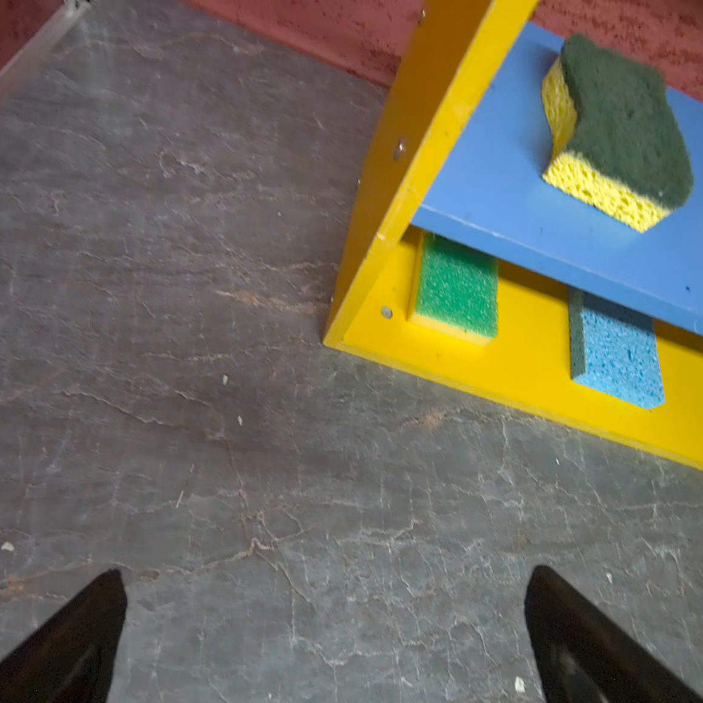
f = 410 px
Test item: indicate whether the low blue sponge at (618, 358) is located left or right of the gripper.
right

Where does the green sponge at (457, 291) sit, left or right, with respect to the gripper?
right

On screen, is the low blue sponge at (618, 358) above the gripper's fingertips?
yes

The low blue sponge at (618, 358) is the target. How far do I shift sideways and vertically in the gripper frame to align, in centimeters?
25.0 to the right, then 6.6 down

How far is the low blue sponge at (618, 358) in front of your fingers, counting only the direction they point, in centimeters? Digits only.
24.3

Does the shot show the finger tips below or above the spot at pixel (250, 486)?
below

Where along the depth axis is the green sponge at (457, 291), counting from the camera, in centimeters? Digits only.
32.2

